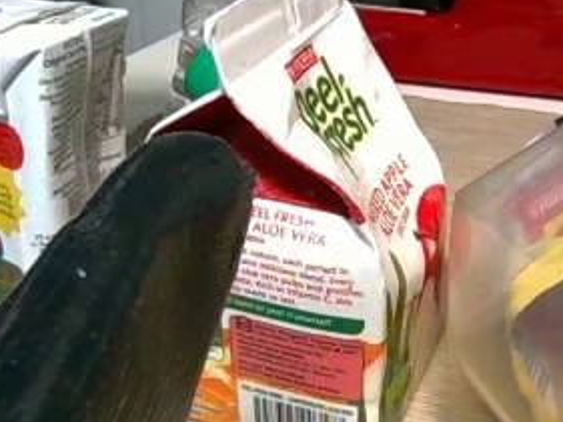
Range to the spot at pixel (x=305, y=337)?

approx. 7 inches

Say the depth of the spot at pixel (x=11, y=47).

approx. 8 inches

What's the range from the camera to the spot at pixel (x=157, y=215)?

approx. 3 inches

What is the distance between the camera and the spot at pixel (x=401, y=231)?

approx. 8 inches

